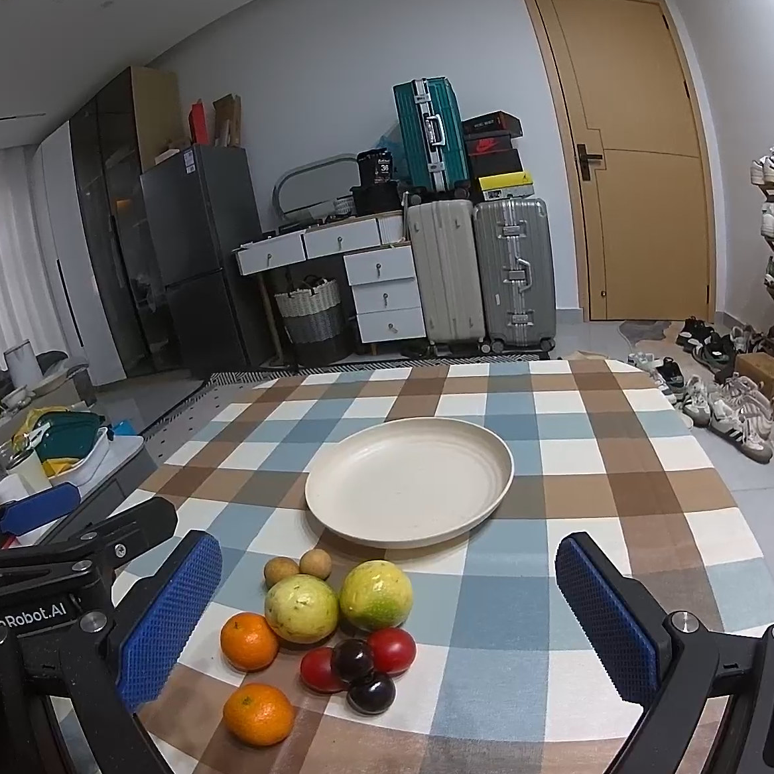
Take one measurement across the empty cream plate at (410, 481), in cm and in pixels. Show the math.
Physical size ≈ 22.4 cm
Edge pixels: (305, 500), (513, 467)
Apparent size = √((513 − 305)² + (500 − 467)²) = 211 px
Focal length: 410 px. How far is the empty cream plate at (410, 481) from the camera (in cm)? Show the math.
Distance = focal length × physical size / apparent size = 410 × 22.4 / 211 = 43.5 cm
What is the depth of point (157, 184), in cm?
243.6
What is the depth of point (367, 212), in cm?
229.6
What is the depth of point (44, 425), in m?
0.834
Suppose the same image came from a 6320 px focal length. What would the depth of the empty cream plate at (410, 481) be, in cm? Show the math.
Distance = focal length × physical size / apparent size = 6320 × 22.4 / 211 = 670.9 cm
